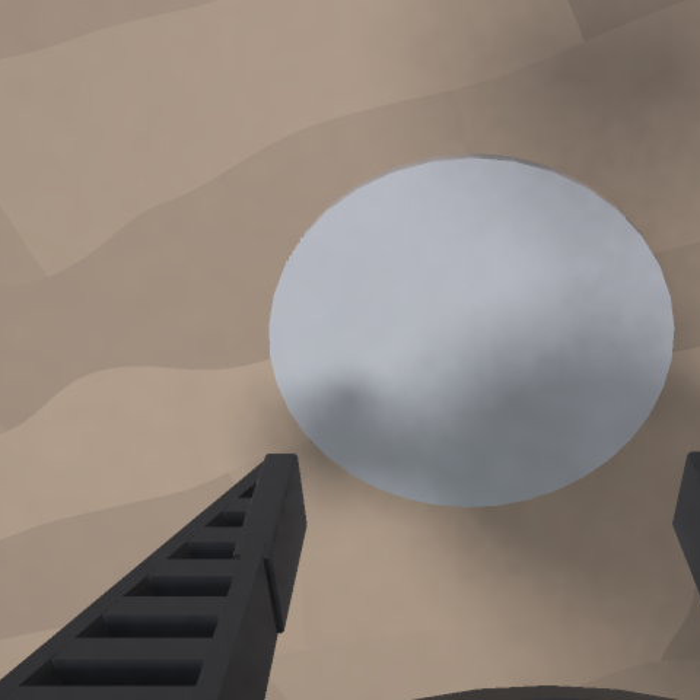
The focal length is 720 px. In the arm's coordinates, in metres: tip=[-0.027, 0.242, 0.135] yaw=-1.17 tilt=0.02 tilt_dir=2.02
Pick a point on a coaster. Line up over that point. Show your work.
Coaster: pixel (471, 330)
Going straight down, the gripper lands at: (482, 373)
Gap right in the image: about -0.003 m
Gap up in the image: about 0.012 m
Image right, in the arm's axes = (cos(yaw), sin(yaw)) = (cos(-1.17), sin(-1.17)) = (0.390, -0.921)
Image up, in the arm's axes = (-sin(yaw), cos(yaw)) = (0.921, 0.390)
Move = gap right * image right + gap up * image up = -0.003 * (0.390, -0.921) + 0.012 * (0.921, 0.390) = (0.010, 0.007) m
Target = tip + move = (-0.027, 0.242) + (0.010, 0.007) = (-0.017, 0.249) m
Distance to move = sqrt(0.010^2 + 0.007^2) = 0.012 m
Lined up before moving (within 0.02 m)? 0.012 < 0.02, so yes
